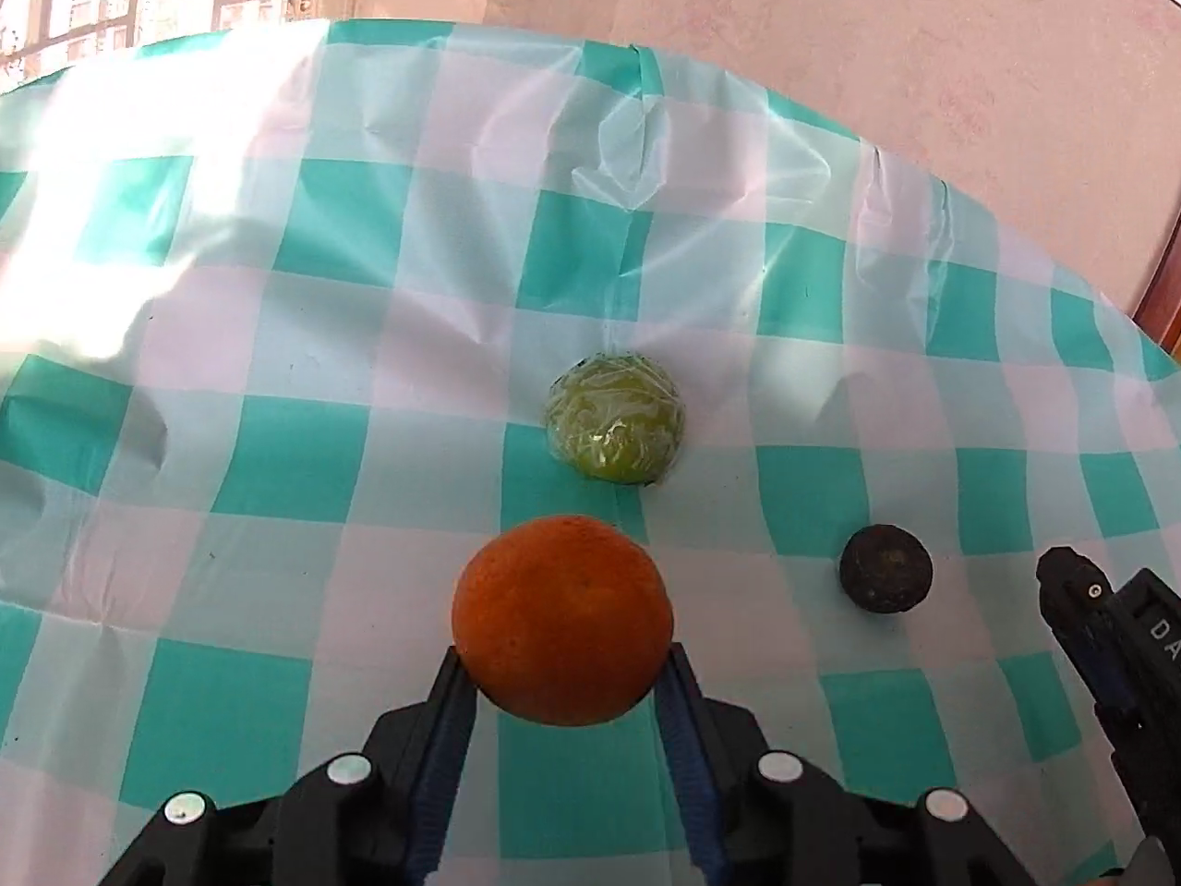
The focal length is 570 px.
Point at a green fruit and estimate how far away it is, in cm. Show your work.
Position in the image: (614, 416)
Edge pixels: (545, 418), (683, 418)
Apparent size = 683 - 545 = 138 px
Actual size ~ 5.6 cm
Distance = focal length * actual size / apparent size = 570 * 5.6 / 138 = 23.1 cm
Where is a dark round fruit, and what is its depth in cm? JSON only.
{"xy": [885, 570], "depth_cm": 20.3}
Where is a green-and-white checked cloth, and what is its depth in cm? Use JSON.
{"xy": [198, 345], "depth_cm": 19.8}
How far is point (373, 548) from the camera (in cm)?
19.0
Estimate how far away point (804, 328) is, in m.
0.252
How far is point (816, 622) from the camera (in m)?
0.204
